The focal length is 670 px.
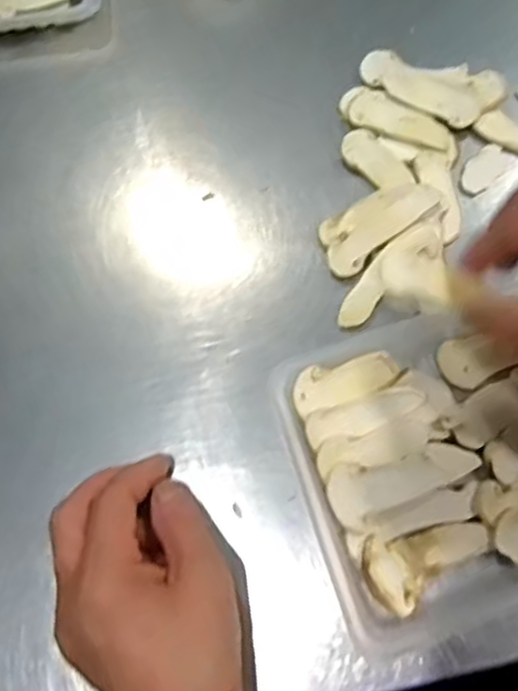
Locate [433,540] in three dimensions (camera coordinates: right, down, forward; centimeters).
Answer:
(8.7, 9.5, 33.8)

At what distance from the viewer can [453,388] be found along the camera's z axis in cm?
36.1

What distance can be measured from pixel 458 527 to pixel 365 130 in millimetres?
243

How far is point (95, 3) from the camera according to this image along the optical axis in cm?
45.7

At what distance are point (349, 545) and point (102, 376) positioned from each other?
0.229 metres

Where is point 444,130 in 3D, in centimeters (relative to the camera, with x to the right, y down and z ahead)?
(12.1, -14.0, 41.2)

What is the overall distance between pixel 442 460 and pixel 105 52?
0.361 metres

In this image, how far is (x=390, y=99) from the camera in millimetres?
426

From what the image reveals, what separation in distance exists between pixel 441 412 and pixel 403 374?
29 millimetres

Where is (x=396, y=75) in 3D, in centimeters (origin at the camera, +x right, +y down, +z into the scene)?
(9.4, -18.3, 43.0)

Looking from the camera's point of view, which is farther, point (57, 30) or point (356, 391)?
point (57, 30)

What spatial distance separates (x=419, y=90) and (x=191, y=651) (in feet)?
1.146

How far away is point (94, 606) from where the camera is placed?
0.957 feet

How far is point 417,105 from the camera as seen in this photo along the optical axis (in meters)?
0.424

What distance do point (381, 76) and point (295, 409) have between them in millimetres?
240

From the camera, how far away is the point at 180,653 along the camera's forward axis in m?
0.297

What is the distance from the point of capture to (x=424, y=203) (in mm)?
383

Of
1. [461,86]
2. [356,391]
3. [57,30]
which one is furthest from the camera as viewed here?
[57,30]

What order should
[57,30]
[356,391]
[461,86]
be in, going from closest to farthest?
1. [356,391]
2. [461,86]
3. [57,30]

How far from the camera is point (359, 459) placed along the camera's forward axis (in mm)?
339

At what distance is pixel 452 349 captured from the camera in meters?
0.365
